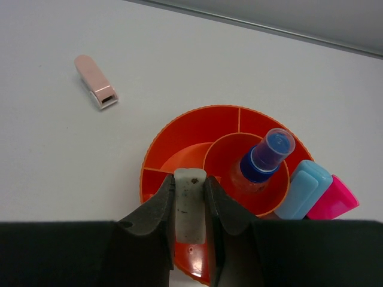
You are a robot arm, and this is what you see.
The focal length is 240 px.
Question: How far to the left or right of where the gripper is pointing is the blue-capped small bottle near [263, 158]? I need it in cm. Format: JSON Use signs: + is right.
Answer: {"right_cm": 4.2}

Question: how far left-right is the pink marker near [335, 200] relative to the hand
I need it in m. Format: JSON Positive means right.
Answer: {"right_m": 0.093}

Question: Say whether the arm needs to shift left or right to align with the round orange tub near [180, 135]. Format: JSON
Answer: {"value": "left"}

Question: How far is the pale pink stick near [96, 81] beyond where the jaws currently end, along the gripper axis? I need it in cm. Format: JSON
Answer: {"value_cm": 16.7}

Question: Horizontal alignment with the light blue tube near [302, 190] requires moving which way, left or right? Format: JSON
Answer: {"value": "right"}

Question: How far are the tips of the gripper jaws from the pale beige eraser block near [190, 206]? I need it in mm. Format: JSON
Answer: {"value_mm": 15}

